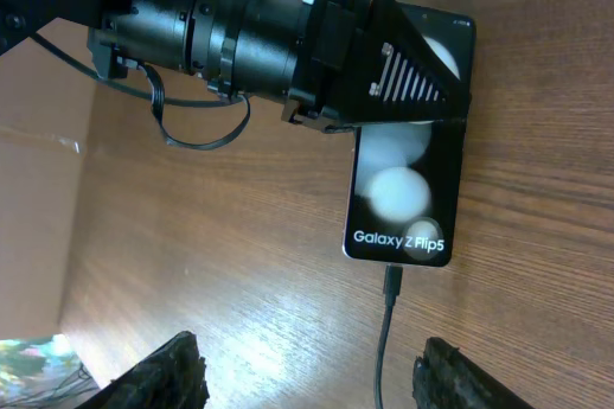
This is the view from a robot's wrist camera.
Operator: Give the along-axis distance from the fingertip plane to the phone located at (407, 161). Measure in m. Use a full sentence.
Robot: The gripper's remaining advance to be level with the phone located at (407, 161) is 0.152 meters.
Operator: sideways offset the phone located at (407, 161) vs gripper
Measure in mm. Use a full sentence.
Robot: Lining my fingers up with the phone located at (407, 161) takes a sideways move of 56 millimeters right.
